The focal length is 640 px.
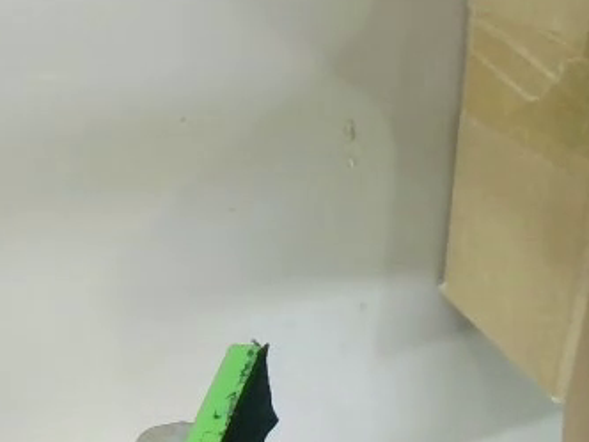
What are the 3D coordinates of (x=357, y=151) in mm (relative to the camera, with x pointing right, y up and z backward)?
(28, 32, -289)

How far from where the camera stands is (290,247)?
291 mm

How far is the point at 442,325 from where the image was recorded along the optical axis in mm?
337

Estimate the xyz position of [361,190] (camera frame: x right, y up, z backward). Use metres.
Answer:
(0.031, 0.014, -0.295)

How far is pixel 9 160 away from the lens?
0.237 m

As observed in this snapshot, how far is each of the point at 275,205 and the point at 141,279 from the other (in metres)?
0.067

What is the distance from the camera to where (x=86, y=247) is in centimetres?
25.9

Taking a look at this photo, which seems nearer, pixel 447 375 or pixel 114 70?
pixel 114 70

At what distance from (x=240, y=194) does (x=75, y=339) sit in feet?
0.318

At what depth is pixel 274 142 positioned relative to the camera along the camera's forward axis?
274mm

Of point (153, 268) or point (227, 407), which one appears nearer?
point (227, 407)

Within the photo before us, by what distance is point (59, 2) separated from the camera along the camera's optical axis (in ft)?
0.742

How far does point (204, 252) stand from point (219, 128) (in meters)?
0.054

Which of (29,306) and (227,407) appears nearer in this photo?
(227,407)

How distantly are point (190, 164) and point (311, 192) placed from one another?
0.057 meters

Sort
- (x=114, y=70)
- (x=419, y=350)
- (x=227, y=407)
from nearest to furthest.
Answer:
(x=227, y=407)
(x=114, y=70)
(x=419, y=350)

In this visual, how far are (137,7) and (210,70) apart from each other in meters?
0.039

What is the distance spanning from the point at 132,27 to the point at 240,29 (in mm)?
44

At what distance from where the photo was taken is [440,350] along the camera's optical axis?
13.50 inches

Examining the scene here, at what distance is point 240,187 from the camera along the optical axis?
275 mm

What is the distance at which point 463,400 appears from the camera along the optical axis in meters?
0.361

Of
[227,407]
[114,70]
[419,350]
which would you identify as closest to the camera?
[227,407]

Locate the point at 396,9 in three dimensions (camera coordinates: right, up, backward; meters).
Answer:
(0.043, 0.095, -0.273)
